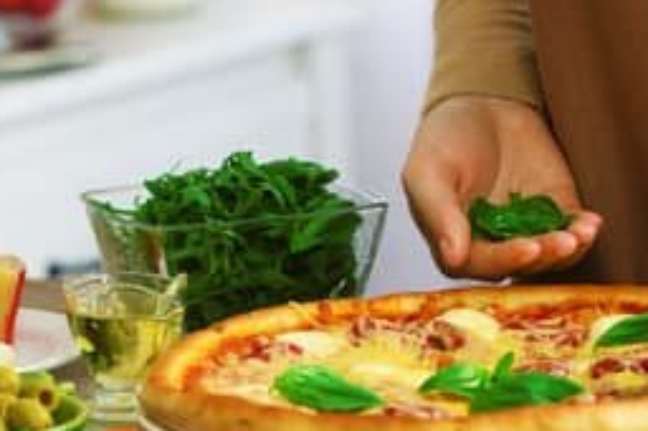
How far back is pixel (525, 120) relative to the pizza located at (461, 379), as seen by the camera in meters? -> 0.42 m
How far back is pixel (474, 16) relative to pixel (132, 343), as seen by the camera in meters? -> 0.37 m
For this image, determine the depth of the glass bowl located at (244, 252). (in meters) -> 1.77 m
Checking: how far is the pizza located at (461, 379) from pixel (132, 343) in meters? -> 0.20 m
